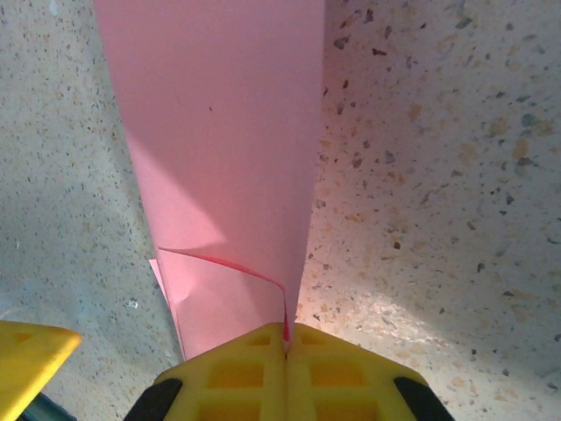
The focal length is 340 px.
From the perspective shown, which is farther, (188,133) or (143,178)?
(143,178)

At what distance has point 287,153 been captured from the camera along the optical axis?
11.0cm

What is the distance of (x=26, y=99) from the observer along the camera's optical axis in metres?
0.217

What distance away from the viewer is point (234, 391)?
6.0cm

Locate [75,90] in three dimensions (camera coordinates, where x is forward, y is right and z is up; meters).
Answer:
(0.183, -0.111, 0.066)

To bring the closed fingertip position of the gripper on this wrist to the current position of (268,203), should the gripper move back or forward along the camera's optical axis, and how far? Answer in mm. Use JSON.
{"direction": "forward", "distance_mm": 24}

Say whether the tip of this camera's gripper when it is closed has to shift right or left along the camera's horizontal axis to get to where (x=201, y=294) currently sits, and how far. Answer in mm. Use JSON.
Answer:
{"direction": "left", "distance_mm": 36}

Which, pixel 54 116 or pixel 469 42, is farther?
pixel 54 116

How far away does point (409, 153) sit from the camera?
0.094 metres

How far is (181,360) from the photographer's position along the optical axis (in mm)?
175

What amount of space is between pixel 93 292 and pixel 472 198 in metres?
0.217

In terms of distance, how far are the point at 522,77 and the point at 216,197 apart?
0.098 m

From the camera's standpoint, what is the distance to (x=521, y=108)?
0.079 meters

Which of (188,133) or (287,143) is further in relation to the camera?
(188,133)

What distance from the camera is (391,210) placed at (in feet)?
0.329

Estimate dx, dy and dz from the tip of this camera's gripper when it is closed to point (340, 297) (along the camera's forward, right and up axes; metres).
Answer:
(0.023, 0.018, 0.006)

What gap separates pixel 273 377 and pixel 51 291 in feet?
0.841

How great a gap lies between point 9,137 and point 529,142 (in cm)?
30.4

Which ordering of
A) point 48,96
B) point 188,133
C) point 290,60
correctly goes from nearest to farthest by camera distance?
point 290,60 → point 188,133 → point 48,96

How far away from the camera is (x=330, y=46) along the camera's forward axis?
0.101 m

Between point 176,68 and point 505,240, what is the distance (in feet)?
0.398

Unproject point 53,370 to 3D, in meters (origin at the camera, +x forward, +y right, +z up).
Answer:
(0.145, -0.098, -0.067)

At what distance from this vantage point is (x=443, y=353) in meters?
0.100

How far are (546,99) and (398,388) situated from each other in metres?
0.070

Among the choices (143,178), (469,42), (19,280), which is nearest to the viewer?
(469,42)

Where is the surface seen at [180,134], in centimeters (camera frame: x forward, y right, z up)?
(13.4, -4.0, 3.1)

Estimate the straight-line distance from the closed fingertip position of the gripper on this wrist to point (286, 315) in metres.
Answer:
0.029
